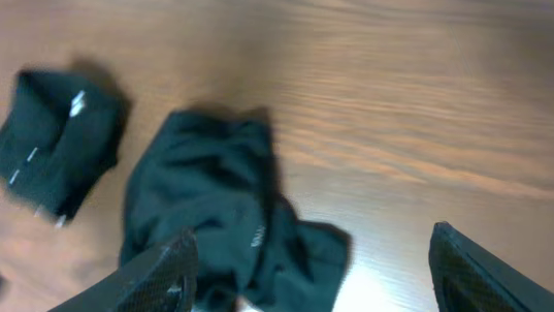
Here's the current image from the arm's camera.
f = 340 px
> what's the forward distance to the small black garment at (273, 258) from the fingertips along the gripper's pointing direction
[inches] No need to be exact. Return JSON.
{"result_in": 9}
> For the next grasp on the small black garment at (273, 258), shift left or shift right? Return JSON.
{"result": "left"}
